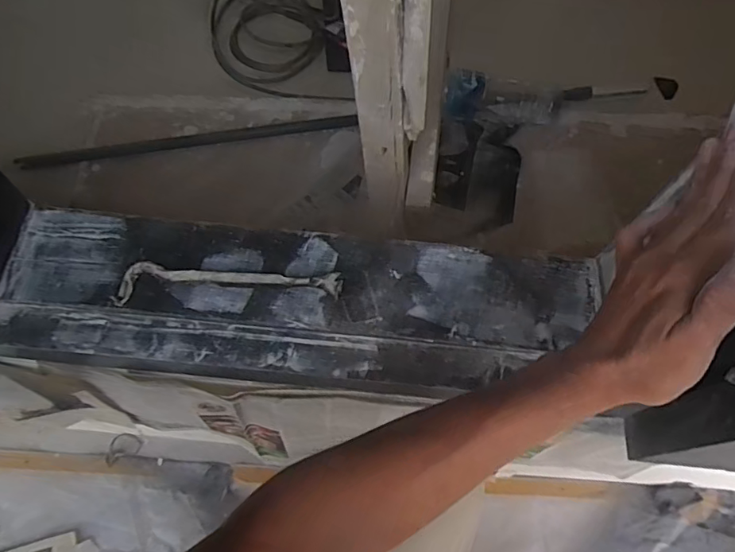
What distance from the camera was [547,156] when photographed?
103.7 cm

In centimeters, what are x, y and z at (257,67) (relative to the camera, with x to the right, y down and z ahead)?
(-24.4, -46.2, 111.5)

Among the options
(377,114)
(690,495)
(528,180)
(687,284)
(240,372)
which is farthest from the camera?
(528,180)

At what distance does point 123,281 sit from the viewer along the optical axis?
425 millimetres

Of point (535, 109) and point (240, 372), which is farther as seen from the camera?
point (535, 109)

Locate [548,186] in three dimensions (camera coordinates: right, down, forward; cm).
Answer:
(36.3, -18.0, 100.8)

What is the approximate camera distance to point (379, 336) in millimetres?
431

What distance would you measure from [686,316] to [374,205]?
472mm

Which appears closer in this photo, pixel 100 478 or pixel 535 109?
pixel 100 478

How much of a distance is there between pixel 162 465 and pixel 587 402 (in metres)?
0.71

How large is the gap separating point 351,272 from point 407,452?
18.3cm

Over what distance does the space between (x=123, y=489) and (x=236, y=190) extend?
0.54m

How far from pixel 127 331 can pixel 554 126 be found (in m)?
0.94

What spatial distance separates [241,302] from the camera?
0.44 metres

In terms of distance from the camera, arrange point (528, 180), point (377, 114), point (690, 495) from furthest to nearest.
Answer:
point (528, 180)
point (690, 495)
point (377, 114)

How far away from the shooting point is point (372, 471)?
308 mm

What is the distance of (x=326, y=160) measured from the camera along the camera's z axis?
1011 mm

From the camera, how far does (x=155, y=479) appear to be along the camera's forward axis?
0.79m

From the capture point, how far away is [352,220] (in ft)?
2.88

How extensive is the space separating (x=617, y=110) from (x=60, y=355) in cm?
112.0

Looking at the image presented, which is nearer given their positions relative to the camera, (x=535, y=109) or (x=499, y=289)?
(x=499, y=289)

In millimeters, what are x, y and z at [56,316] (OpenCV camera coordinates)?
(-263, 34, 428)

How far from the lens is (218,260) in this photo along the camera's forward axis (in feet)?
1.49
